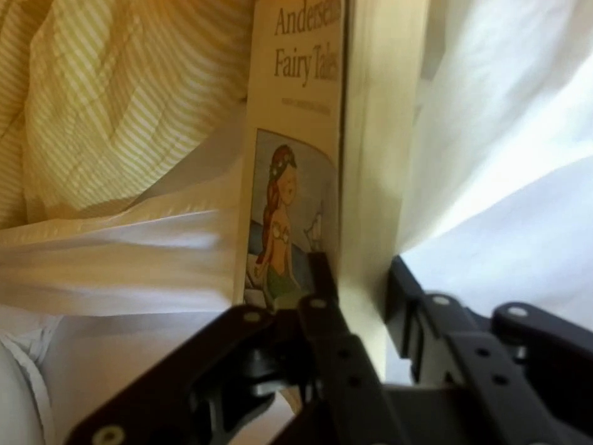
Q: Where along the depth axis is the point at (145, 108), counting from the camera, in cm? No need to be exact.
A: 29
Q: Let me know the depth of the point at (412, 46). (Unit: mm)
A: 123
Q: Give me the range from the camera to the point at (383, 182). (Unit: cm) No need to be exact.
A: 14
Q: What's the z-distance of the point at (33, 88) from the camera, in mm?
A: 345
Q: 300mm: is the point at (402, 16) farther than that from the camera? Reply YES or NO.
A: NO
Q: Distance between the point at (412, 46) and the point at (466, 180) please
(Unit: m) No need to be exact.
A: 0.07
